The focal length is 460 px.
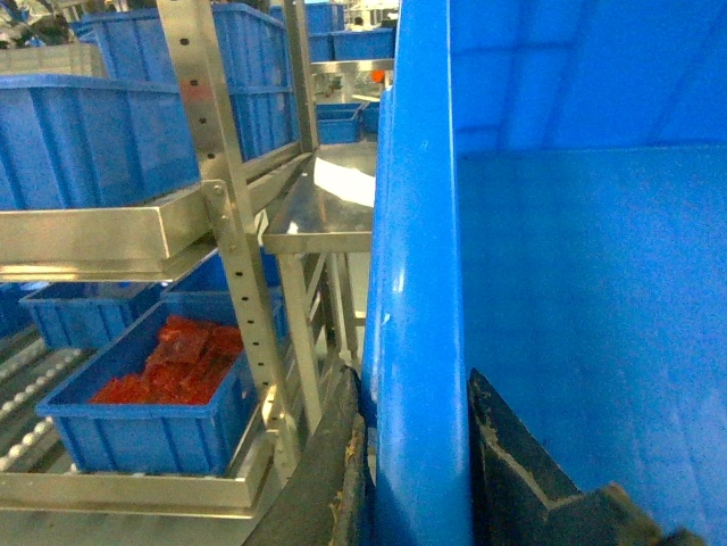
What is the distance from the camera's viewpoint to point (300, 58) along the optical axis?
46.97 inches

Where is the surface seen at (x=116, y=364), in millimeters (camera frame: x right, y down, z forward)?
(-613, 193, 1083)

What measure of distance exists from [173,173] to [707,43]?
74.0cm

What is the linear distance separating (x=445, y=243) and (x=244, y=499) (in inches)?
36.96

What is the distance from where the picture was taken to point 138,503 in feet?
2.984

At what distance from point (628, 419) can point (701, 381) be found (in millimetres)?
43

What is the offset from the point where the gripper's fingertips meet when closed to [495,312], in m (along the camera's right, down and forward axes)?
(0.057, -0.007, 0.151)

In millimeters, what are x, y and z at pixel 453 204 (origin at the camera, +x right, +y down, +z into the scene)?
(16, -16, 95)

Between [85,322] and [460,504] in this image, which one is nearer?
[460,504]

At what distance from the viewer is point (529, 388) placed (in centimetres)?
23.0

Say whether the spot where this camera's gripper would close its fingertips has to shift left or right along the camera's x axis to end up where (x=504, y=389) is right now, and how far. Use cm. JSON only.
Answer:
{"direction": "right", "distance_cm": 5.7}

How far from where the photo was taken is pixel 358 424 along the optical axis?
8.0cm

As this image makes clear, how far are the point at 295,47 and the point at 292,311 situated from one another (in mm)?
718

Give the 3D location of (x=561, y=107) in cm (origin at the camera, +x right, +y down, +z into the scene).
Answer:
(10.8, -10.2, 26.5)

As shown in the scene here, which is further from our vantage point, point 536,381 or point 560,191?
point 560,191

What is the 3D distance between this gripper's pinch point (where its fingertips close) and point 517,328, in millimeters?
160

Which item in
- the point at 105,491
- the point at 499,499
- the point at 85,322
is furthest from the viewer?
the point at 85,322

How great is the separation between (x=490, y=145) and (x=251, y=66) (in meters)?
0.844

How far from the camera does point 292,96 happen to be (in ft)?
4.027

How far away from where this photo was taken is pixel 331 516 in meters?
0.064

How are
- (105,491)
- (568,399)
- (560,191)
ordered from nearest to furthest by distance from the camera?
(568,399)
(560,191)
(105,491)

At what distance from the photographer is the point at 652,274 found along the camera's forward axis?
252 mm

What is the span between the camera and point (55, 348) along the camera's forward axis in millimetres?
1391

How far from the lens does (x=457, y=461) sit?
0.073 metres

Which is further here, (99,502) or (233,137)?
(99,502)

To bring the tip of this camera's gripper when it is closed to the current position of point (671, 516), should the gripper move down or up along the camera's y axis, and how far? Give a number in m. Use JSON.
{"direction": "down", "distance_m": 0.078}
